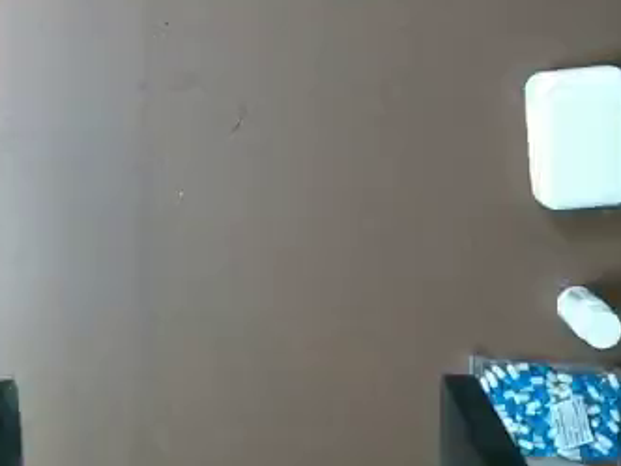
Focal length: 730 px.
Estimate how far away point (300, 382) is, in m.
0.62
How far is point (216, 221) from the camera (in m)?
0.61
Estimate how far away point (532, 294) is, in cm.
60.2
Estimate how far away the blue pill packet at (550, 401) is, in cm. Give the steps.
True size ≈ 7.9 cm
Opposite edges: (547, 457), (553, 363)
Size in pixels = √((553 − 547)² + (457 − 363)²) = 94 px
Depth = focal length × true size ÷ size in pixels = 730 × 7.9 ÷ 94 = 61.4 cm
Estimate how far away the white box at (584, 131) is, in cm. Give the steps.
True size ≈ 10.6 cm
Opposite edges: (580, 69), (590, 207)
Size in pixels = √((590 − 580)² + (207 − 69)²) = 138 px
Depth = focal length × true size ÷ size in pixels = 730 × 10.6 ÷ 138 = 56.1 cm
